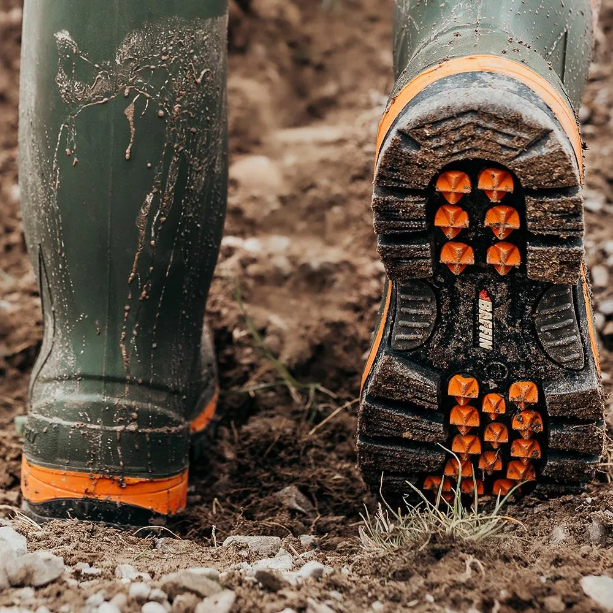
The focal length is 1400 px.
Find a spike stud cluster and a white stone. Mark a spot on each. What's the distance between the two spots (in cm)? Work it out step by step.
Spike stud cluster: at (490, 439), depth: about 73.0 cm
White stone: at (255, 544), depth: about 72.5 cm
Gap in the image plane: about 13.4 cm
Depth gap = 73.0 - 72.5 = 0.5 cm
Straight-line distance = sqrt(gap in the image plane^2 + depth gap^2) = sqrt(13.4^2 + 0.5^2) = 13.4 cm
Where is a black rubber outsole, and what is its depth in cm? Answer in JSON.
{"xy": [453, 300], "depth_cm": 71.8}
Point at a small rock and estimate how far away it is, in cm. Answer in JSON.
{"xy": [189, 584], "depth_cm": 63.3}
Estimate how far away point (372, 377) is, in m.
0.725
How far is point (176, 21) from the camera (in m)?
0.727
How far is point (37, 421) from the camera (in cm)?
76.6
